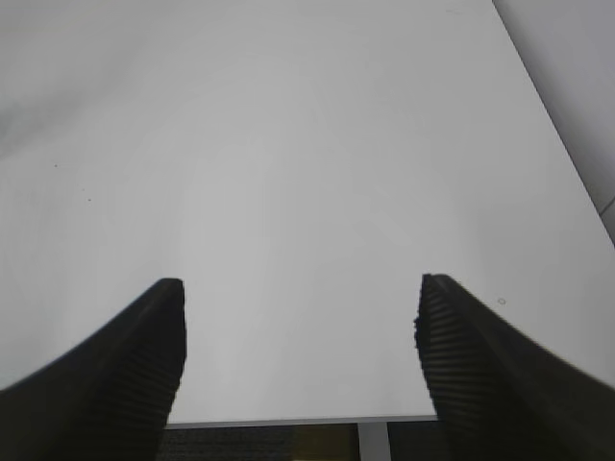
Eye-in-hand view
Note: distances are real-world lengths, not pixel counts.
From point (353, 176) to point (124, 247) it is 8.7 in.
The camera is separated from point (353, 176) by 18.4 in.
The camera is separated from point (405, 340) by 14.6 in.
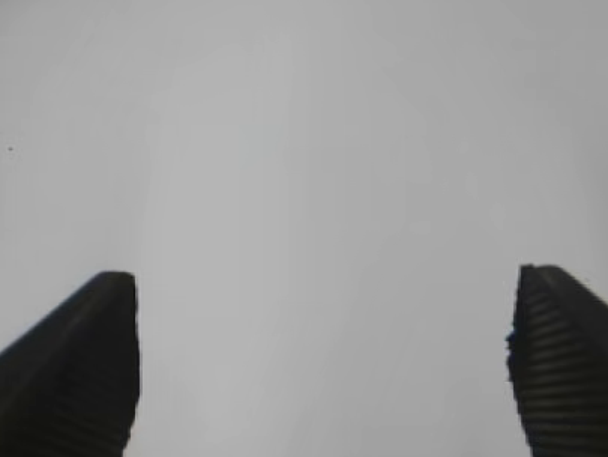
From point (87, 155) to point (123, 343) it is 13.6 in.
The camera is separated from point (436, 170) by 17.1 in.
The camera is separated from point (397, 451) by 13.9 in.
